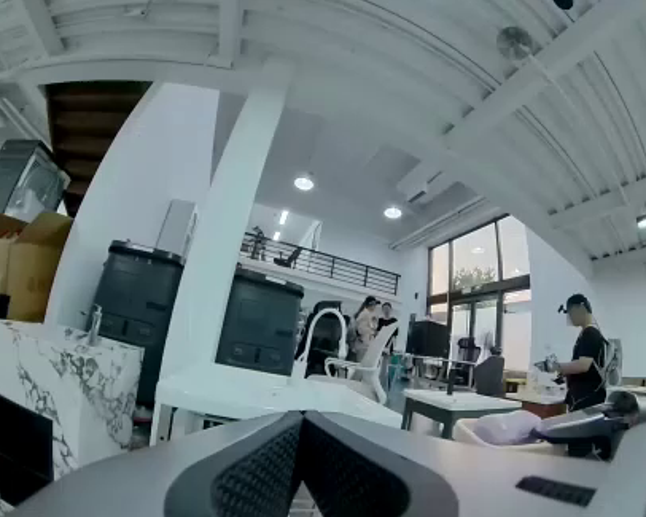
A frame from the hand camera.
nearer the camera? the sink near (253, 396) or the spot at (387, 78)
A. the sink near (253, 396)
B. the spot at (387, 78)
A
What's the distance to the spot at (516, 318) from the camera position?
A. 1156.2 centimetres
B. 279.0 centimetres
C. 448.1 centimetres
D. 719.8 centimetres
C
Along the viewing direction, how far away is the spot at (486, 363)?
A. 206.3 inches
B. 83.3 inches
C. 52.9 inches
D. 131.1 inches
B
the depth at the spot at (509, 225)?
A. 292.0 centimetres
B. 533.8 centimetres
B
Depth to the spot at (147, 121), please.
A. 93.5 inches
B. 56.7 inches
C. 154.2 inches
B
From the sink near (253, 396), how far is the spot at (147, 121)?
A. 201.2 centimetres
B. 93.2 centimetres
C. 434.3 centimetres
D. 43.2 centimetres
A
